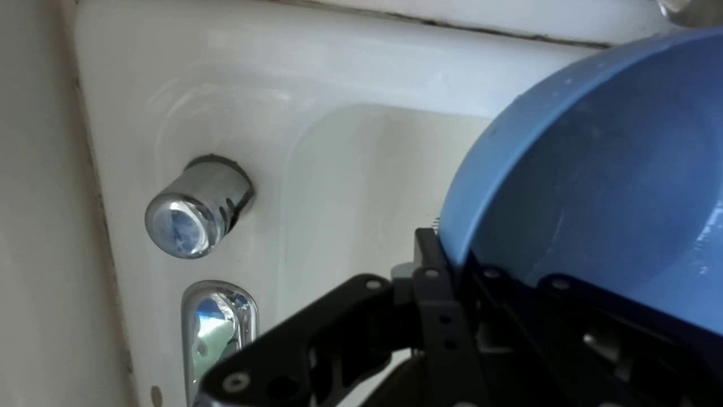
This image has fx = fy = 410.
- range to point (81,260) (metres): 0.30
- camera distance difference point (82,254) vs point (547,204) (metres): 0.12
- depth order point (375,26) vs point (291,219) - farther: point (291,219)
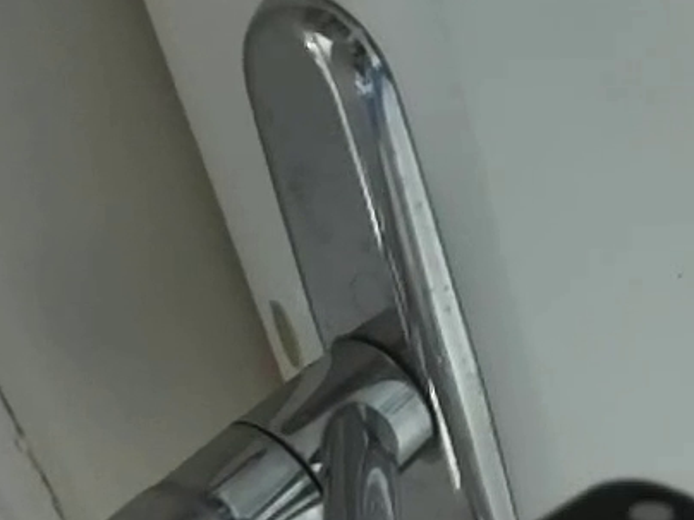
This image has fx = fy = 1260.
- range to point (102,48) (metres): 0.44
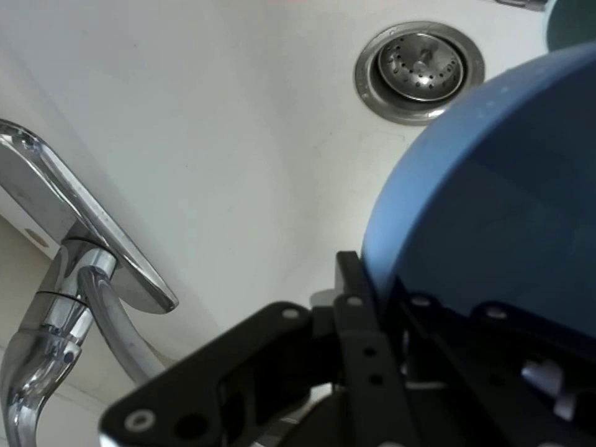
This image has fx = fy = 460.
- range to point (156,118) (metres): 0.36
